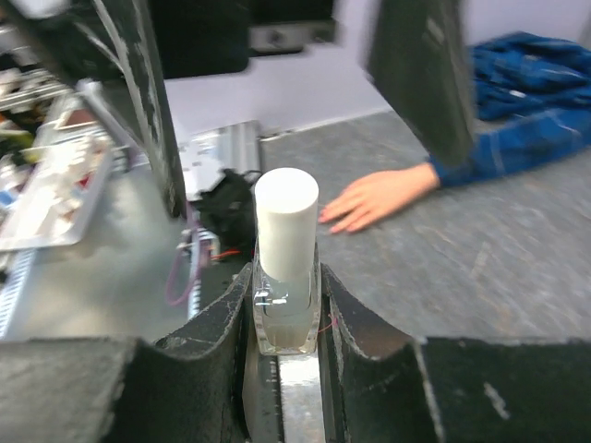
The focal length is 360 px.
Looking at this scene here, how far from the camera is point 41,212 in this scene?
2.354 ft

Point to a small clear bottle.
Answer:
(286, 277)

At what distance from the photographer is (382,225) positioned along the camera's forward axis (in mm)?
591

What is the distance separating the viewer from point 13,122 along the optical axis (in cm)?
115.0

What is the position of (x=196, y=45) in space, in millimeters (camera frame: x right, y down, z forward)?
(-38, -69, 141)

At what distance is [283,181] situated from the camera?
0.287 feet

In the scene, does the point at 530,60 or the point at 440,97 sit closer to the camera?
the point at 440,97

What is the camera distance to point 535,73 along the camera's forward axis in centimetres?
62.1

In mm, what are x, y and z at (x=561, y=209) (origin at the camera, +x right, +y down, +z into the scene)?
(409, -20, 545)

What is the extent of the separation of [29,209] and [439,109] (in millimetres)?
873

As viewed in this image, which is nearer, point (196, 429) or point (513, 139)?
point (196, 429)

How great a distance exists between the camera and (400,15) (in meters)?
0.124

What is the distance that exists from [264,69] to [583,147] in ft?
1.908

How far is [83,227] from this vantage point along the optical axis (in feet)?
2.340

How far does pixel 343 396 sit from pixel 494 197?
58.5 cm

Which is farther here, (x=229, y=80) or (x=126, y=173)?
(x=126, y=173)

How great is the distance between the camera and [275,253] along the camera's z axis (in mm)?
95

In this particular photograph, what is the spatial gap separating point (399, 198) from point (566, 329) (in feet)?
0.911
